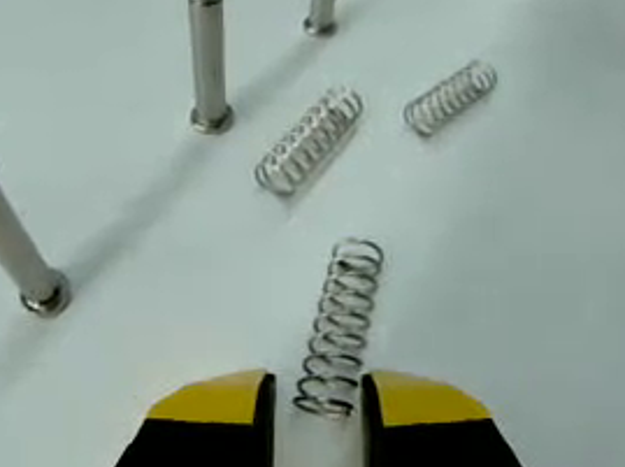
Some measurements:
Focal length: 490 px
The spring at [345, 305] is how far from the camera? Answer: ~14.5 centimetres
